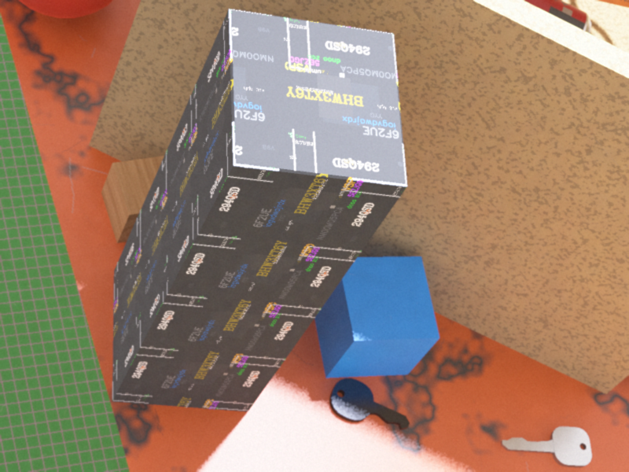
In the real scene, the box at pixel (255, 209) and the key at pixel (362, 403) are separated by 21.7 cm, point to point.
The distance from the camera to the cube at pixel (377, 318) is 77.2 cm.
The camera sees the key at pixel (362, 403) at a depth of 79.4 cm.
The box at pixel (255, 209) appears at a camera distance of 60.4 cm.
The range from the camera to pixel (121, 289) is 76.5 cm.
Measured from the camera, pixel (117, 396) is 75.2 cm away.
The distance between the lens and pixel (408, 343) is 77.7 cm.
